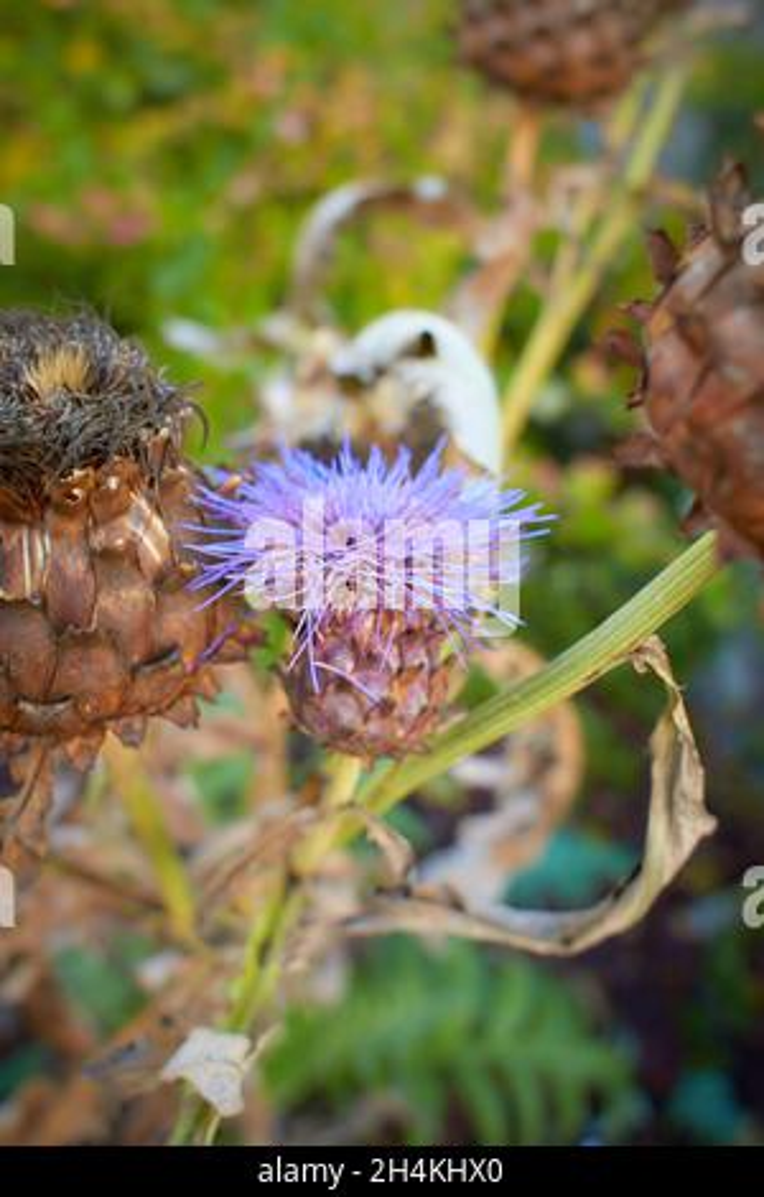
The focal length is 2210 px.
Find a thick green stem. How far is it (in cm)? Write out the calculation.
Location: (592, 266)
Endpoints: (505, 449), (683, 67)
Apparent span = sqrt((683 - 505)^2 + (449 - 67)^2) = 421 px
True span: about 14.7 cm
Distance from the camera = focal length * true span / apparent span = 2210 * 14.7 / 421 = 77.2 cm
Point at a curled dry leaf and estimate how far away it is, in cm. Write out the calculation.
Location: (625, 900)
Endpoints: (355, 933), (701, 770)
Apparent span = sqrt((701 - 355)^2 + (933 - 770)^2) = 382 px
True span: about 9.8 cm
Distance from the camera = focal length * true span / apparent span = 2210 * 9.8 / 382 = 56.7 cm
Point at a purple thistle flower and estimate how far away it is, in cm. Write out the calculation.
Location: (370, 579)
Endpoints: (194, 546), (515, 604)
Apparent span = sqrt((515 - 194)^2 + (604 - 546)^2) = 326 px
True span: about 7.8 cm
Distance from the camera = focal length * true span / apparent span = 2210 * 7.8 / 326 = 52.9 cm
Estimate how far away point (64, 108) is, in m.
1.052
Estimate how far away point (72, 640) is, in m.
0.516
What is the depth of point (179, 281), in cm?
101.8
